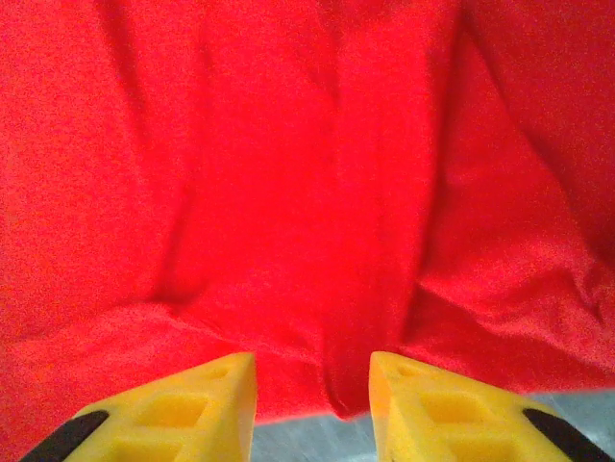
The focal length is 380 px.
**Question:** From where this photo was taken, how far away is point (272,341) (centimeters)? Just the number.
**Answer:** 20.0

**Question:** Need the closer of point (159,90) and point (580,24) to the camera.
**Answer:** point (580,24)

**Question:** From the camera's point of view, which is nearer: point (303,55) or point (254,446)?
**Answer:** point (303,55)

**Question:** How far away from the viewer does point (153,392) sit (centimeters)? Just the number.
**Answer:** 7.1

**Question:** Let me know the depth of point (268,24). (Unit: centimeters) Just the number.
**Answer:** 19.0

